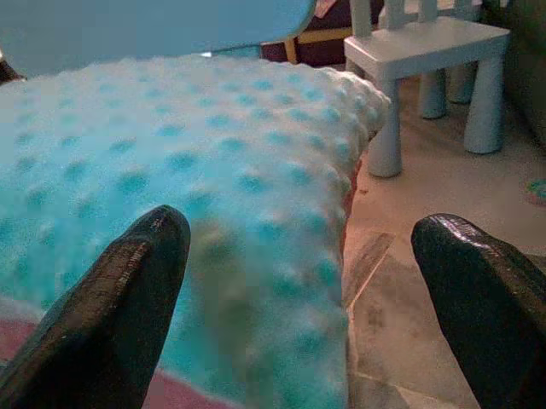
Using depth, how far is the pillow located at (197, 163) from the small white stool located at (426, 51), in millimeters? Estimated: 828 millimeters.
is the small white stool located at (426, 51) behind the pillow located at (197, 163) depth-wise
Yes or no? Yes
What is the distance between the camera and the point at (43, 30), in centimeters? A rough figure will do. That's 37 centimeters.
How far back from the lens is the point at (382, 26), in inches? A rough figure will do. Depth: 43 inches.
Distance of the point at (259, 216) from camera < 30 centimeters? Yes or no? Yes
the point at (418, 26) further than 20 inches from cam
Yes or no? Yes
